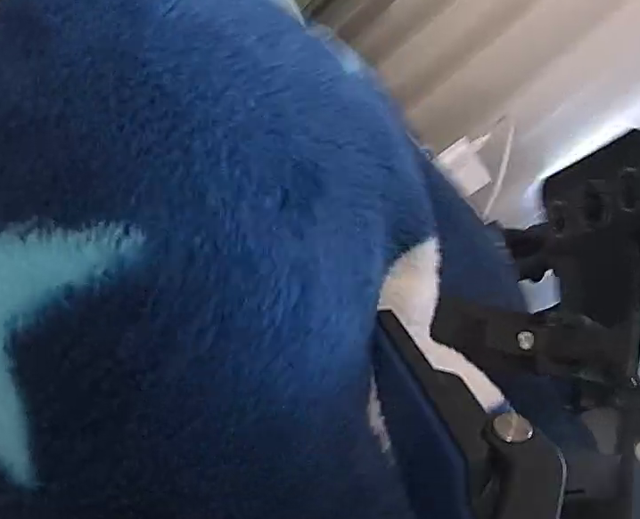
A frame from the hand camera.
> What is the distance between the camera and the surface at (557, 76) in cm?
About 109.4 cm
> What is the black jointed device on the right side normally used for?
Gripping and picking up things
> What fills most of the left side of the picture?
It is a soft, fuzzy dark blue fabric with a light teal shape on it.
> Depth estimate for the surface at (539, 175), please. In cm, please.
About 118.7 cm
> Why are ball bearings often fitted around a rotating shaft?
They reduce friction so the shaft can turn smoothly.
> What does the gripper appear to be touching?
Fuzzy, patterned fabric
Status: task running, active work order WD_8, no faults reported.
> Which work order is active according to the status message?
The active work order is WD_8.
